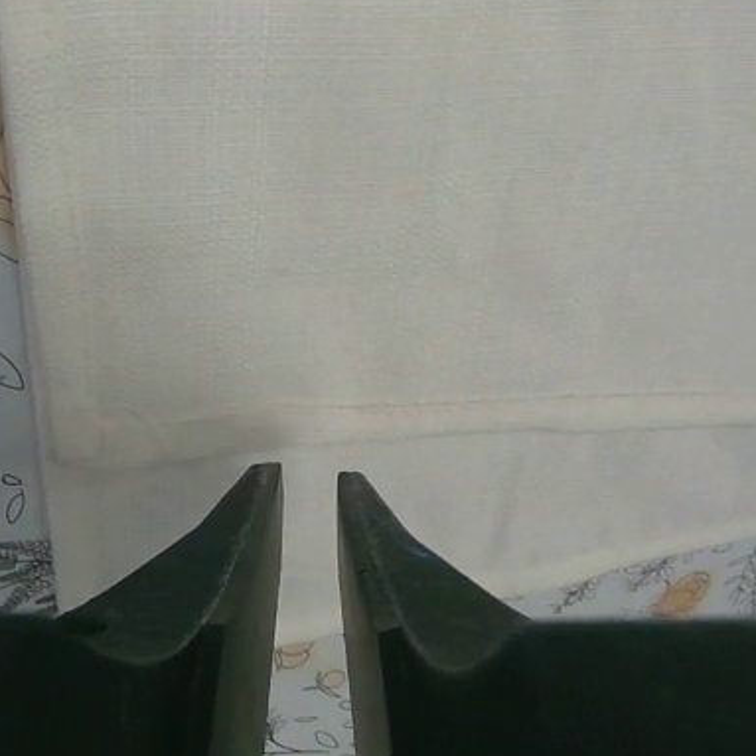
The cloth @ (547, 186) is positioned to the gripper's right.
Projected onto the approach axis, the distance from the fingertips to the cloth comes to 5 centimeters.
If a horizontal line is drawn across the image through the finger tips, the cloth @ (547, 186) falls above it.
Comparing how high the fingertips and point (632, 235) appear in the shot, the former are lower.
